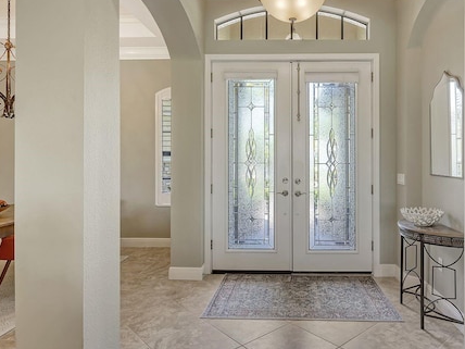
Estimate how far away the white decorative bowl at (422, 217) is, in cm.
285.9
